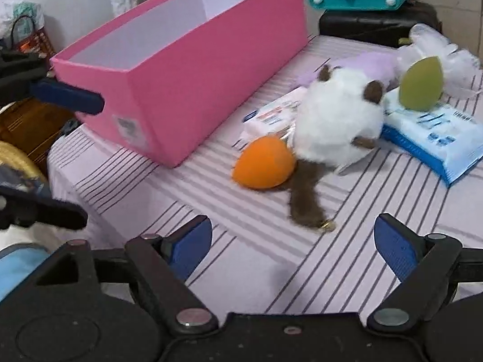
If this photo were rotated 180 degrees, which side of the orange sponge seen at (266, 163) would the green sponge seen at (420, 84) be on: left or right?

left

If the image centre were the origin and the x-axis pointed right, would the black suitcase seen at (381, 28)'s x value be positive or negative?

positive

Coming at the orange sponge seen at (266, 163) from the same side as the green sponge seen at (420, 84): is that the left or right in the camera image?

right

